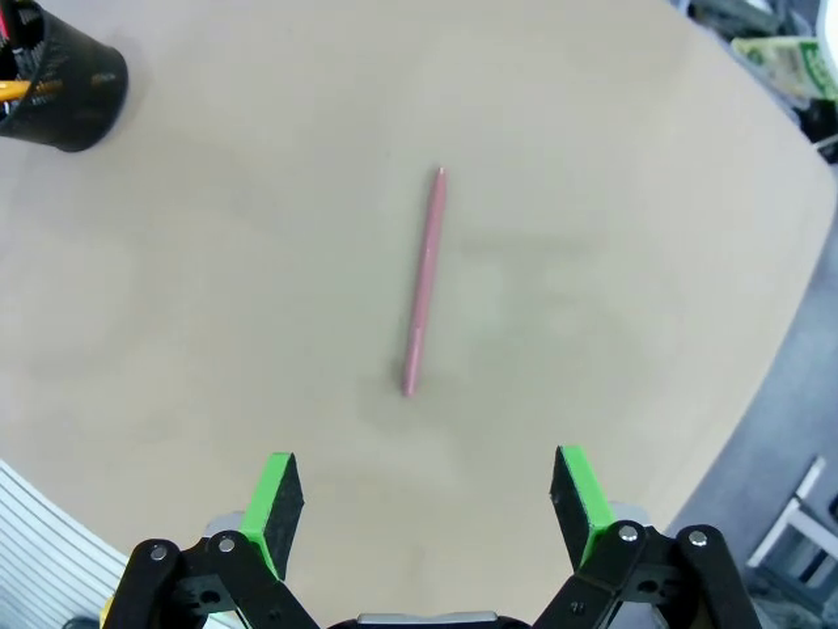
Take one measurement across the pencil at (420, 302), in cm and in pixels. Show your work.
Real size ≈ 14.1 cm
Endpoints: (407, 396), (441, 168)
Apparent size = √((441 − 407)² + (396 − 168)²) = 231 px
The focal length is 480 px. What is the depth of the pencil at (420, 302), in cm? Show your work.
Depth = focal length × real size / apparent size = 480 × 14.1 / 231 = 29.3 cm
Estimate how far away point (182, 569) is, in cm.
8.7
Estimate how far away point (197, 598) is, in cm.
8.7
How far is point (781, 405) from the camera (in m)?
1.320
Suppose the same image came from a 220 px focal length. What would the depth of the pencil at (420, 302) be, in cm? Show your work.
Depth = focal length × real size / apparent size = 220 × 14.1 / 231 = 13.4 cm
